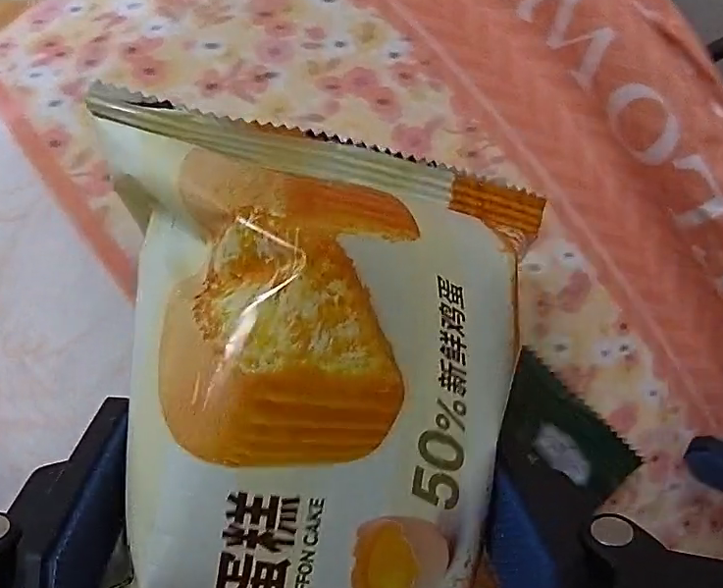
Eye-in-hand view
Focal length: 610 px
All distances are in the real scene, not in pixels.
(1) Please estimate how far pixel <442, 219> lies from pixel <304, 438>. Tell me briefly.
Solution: roughly 0.042 m
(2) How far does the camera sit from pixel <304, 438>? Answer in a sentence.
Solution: Pixel <304, 438> sits about 0.079 m away.
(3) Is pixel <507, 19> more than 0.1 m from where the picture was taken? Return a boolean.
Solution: true
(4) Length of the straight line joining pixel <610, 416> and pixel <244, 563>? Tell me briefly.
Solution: Best guess: 0.121 m.
